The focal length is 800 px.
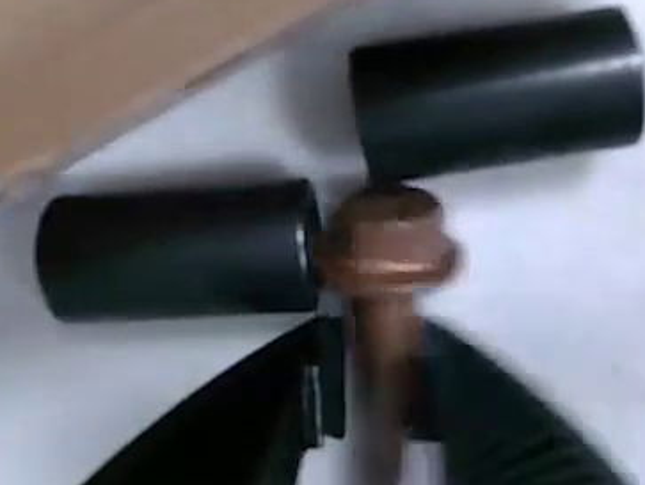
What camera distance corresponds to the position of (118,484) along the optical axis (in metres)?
0.10

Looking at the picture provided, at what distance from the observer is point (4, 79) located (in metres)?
0.14

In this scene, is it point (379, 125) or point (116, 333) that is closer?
point (379, 125)

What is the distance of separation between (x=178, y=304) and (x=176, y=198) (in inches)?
0.73

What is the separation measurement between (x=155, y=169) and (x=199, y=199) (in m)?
0.01

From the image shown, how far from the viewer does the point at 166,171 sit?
5.74 inches

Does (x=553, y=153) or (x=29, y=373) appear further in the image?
(x=29, y=373)

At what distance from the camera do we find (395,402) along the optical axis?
134 mm

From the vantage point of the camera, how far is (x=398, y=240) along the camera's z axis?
0.12 meters

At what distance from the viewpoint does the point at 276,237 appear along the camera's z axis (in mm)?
135

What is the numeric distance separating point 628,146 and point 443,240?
34 mm

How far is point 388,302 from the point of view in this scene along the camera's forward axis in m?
0.13

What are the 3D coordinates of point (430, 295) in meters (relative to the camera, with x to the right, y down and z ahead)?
(0.020, 0.010, 0.147)

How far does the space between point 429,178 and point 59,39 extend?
66 millimetres

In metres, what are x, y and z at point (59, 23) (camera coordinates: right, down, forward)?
(-0.043, -0.036, 0.137)

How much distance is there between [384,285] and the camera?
0.12 m

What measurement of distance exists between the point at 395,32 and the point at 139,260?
0.06 metres

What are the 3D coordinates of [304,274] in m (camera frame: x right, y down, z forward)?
(-0.003, 0.005, 0.135)

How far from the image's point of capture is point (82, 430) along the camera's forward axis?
16.6cm
